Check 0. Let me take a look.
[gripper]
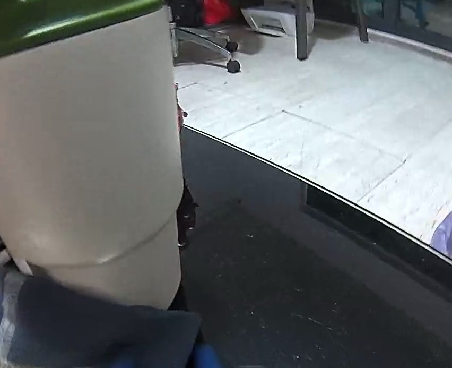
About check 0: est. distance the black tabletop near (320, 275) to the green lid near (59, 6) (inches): 6.2
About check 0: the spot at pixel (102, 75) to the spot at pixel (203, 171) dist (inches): 6.8
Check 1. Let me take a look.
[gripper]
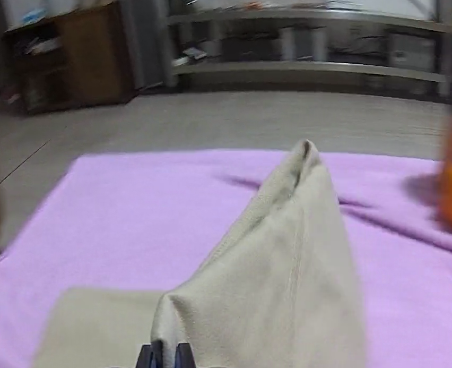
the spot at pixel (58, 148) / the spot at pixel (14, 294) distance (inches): 64.0
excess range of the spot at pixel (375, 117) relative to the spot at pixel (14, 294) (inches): 61.6
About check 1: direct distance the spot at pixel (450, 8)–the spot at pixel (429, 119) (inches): 29.3
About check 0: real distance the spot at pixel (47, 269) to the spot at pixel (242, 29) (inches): 96.4
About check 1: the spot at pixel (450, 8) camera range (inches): 75.2
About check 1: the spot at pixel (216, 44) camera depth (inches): 91.9
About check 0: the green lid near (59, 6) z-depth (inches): 3.0
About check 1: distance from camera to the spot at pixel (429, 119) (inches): 76.4
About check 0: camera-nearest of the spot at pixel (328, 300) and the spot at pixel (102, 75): spot at pixel (102, 75)
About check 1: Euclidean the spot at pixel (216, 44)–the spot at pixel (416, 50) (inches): 47.7
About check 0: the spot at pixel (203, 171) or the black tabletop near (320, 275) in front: black tabletop near (320, 275)
